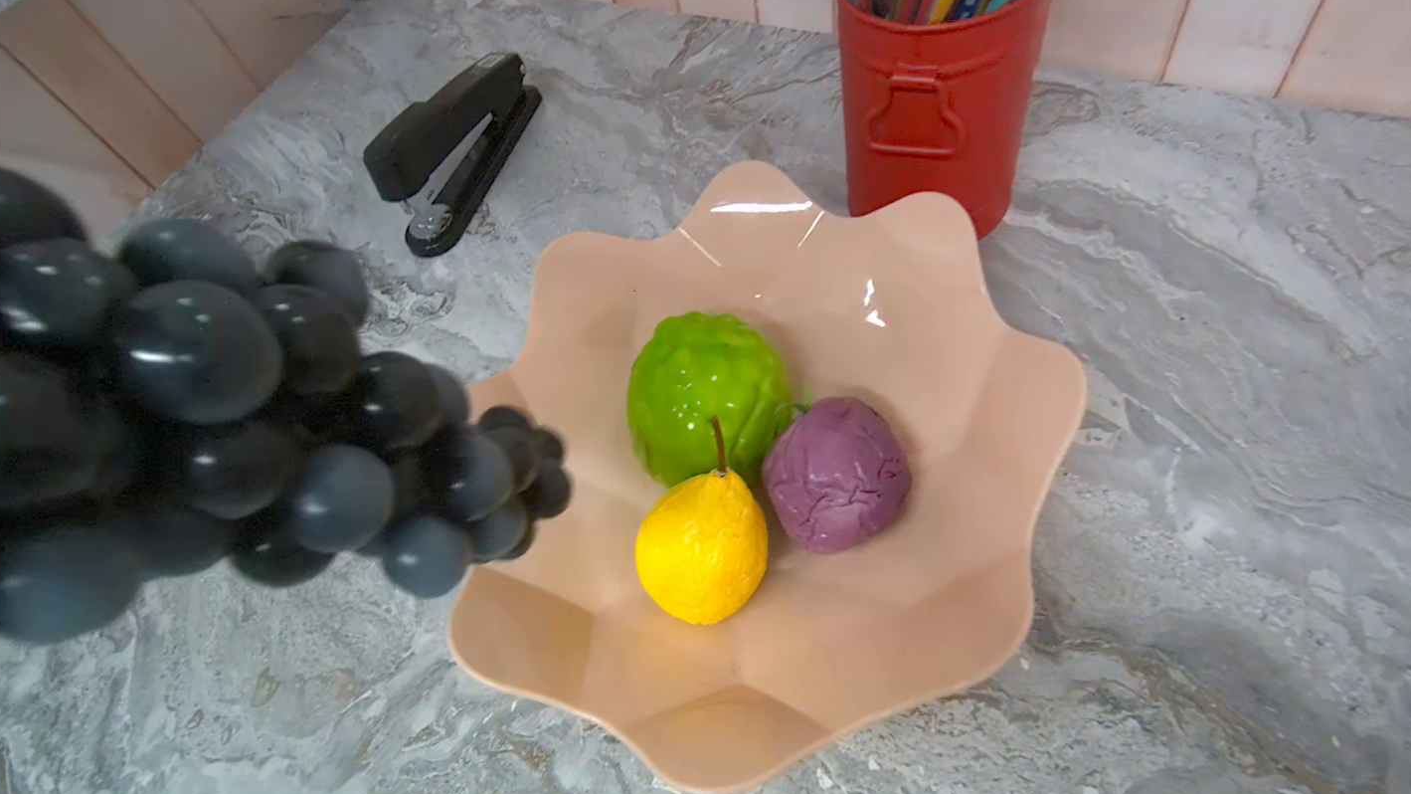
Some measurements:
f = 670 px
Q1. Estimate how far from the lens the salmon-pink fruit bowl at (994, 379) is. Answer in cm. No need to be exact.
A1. 27 cm

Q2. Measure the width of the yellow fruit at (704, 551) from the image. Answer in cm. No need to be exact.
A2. 5 cm

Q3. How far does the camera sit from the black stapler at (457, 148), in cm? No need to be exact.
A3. 45 cm

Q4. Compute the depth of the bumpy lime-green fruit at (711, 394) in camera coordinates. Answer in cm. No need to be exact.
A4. 26 cm

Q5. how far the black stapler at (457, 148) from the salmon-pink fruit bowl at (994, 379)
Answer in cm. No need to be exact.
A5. 39 cm

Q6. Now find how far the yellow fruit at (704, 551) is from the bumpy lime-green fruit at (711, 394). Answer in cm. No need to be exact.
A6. 6 cm

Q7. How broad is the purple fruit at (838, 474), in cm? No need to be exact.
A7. 5 cm

